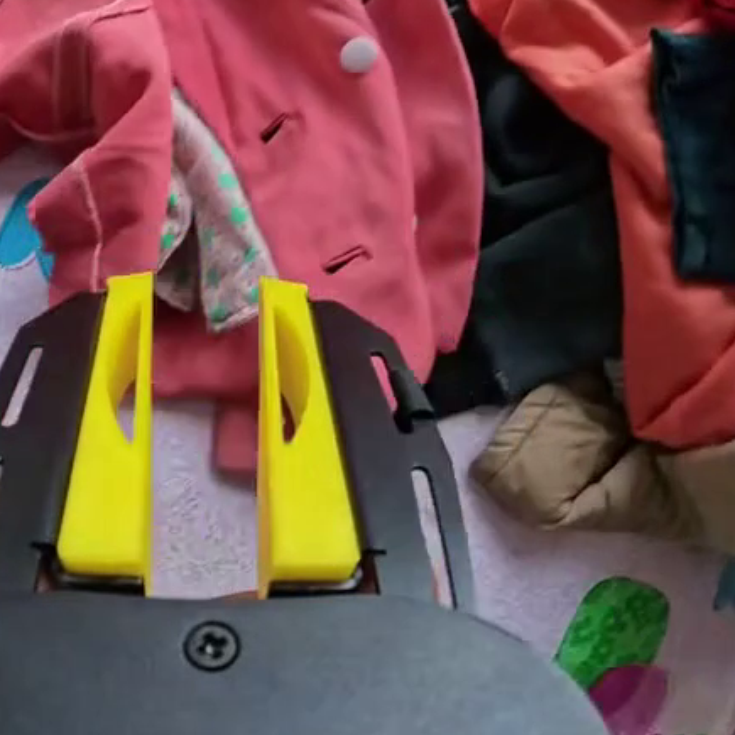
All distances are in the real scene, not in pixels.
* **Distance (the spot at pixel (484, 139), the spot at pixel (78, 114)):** 32.2 centimetres
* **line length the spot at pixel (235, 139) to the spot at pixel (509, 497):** 34.3 centimetres
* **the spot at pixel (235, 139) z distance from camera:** 31.7 centimetres
